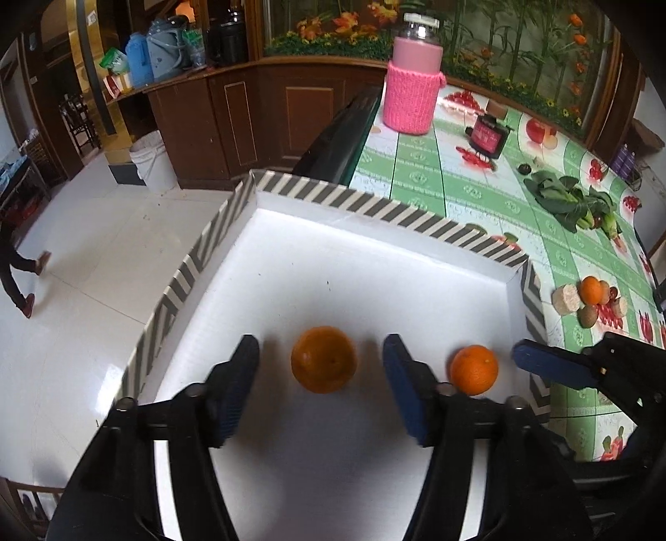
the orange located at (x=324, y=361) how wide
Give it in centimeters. The width of the orange located at (x=324, y=361) is 3.1 cm.
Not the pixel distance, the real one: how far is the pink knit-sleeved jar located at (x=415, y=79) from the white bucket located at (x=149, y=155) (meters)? The direct distance between the pink knit-sleeved jar located at (x=415, y=79) and the white bucket located at (x=149, y=155) works out to 1.582 m.
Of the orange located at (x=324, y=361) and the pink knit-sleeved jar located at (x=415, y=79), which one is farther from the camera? Comparing the orange located at (x=324, y=361) and the pink knit-sleeved jar located at (x=415, y=79), the more distant object is the pink knit-sleeved jar.
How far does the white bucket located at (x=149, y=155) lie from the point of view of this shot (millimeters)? Measured from the camera, the white bucket located at (x=149, y=155) is 1194 mm away.
